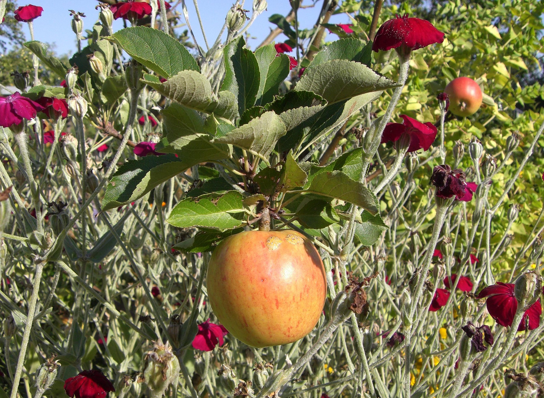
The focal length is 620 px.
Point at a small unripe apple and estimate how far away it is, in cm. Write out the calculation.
Location: (266, 286)
Edges: (212, 254), (318, 317)
Apparent size = √((318 − 212)² + (317 − 254)²) = 123 px
True size ≈ 6.7 cm
Depth = focal length × true size / apparent size = 620 × 6.7 / 123 = 33.8 cm
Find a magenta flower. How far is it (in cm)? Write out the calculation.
Location: (406, 34)
Edges: (374, 37), (441, 32)
Apparent size = √((441 − 374)² + (37 − 32)²) = 67 px
True size ≈ 4.2 cm
Depth = focal length × true size / apparent size = 620 × 4.2 / 67 = 38.9 cm
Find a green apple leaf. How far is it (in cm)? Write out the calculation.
Location: (342, 80)
Edges: (299, 81), (398, 83)
Apparent size = √((398 − 299)² + (83 − 81)²) = 99 px
True size ≈ 5.3 cm
Depth = focal length × true size / apparent size = 620 × 5.3 / 99 = 33.2 cm
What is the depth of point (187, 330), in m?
0.44
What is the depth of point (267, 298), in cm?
32.9
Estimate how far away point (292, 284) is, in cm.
33.2
